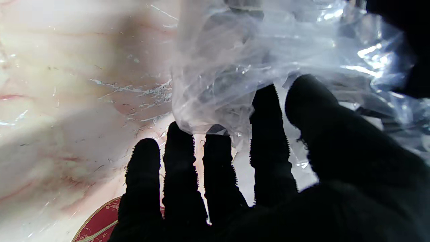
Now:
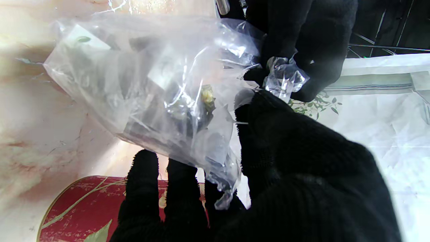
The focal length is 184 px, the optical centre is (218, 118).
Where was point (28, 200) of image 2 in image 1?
[68, 214]
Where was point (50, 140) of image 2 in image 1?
[100, 157]
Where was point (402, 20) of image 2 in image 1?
out of view
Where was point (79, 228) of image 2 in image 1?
out of view
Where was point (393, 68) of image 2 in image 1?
out of view
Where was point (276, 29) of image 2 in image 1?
moved
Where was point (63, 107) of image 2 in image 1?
[118, 126]
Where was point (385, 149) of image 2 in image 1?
out of view
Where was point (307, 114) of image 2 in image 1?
hidden
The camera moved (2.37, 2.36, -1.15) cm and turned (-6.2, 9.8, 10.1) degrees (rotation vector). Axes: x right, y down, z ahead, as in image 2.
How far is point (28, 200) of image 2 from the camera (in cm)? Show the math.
Match in image 1: (68, 214)
Lens distortion: too large to triangulate
Estimated depth ≈ 17.1 cm
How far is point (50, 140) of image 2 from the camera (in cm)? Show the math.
Match in image 1: (100, 157)
Lens distortion: small
With the camera's turn undone = (100, 157) rotated by (6.2, -9.8, -10.1) degrees = (62, 165)
Parallax in y = 165 − 140 = 25 px
Pixels from centre = 165 − 118 = 47 px
Depth = (focal length × move down − pixels from centre × move ahead) ÷ parallax = (184 × 2.36 − 47 × (-1.15)) ÷ 25 = (434.24 − (-54.05)) ÷ 25 = 488.29 ÷ 25 = 19.5 cm
